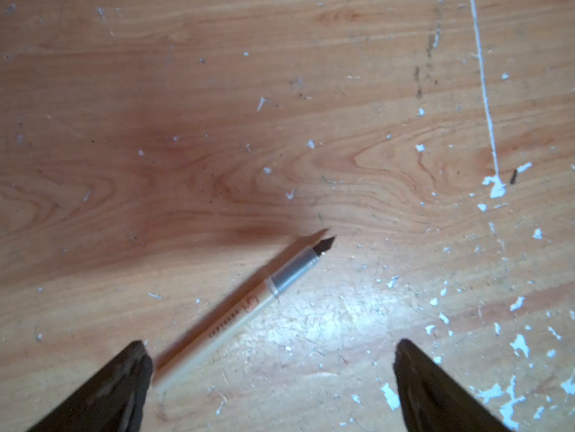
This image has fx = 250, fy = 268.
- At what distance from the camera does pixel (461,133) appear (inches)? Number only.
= 6.0
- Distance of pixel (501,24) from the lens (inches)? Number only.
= 5.8
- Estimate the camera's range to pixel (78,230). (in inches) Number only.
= 4.6
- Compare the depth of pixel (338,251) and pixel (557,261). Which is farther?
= pixel (557,261)
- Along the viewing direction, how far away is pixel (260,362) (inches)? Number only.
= 5.9
